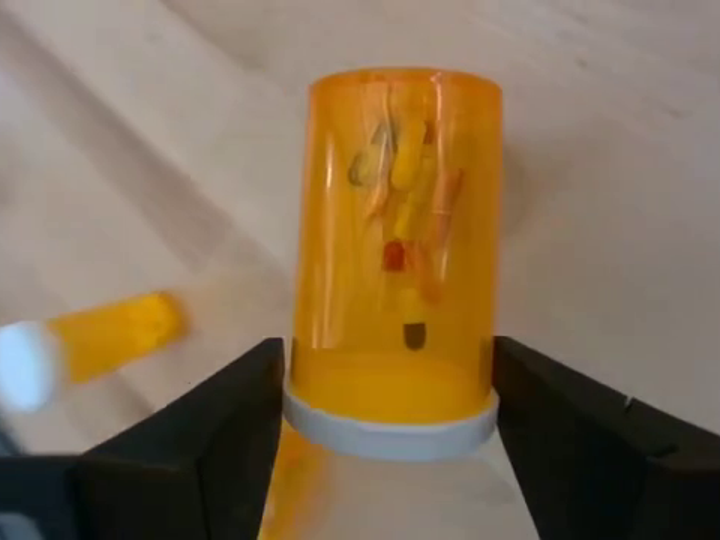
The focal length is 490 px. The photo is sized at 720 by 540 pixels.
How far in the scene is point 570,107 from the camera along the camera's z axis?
4.99 inches

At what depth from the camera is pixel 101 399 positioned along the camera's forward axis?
217 mm

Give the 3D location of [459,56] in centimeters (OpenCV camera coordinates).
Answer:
(2.7, -5.9, 13.4)

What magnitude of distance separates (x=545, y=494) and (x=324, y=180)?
0.066 m

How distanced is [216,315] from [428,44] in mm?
119

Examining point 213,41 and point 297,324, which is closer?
point 297,324

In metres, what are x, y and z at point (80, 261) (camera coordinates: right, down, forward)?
(-0.123, -0.004, 0.206)

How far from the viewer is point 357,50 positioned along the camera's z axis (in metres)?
0.144

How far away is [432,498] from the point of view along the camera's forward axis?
0.162 m

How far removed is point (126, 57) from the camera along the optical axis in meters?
0.177

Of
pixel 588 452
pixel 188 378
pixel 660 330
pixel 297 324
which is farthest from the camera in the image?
pixel 188 378

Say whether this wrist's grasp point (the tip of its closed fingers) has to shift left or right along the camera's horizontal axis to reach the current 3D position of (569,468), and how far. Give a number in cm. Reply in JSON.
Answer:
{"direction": "right", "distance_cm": 2.7}

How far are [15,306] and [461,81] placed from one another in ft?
0.791

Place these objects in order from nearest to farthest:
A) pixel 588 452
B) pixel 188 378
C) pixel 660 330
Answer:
pixel 588 452 < pixel 660 330 < pixel 188 378

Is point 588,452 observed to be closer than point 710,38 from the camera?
Yes

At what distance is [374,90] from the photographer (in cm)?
8.7

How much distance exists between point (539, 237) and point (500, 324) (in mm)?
27

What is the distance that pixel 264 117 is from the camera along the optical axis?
0.160m

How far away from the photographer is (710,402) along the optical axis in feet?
0.417

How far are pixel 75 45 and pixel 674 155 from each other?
8.20 inches

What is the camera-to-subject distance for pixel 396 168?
0.086 meters

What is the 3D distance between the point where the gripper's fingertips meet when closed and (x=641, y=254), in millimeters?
73

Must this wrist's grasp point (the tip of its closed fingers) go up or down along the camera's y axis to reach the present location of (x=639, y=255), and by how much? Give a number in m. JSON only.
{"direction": "up", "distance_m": 0.023}

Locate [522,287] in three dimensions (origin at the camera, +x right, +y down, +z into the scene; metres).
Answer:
(0.046, 0.005, 0.139)

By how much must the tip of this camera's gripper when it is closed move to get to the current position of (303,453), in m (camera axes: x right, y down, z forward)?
(-0.025, 0.047, 0.063)

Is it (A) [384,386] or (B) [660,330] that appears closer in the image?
(A) [384,386]

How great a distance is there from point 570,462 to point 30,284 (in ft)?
0.790
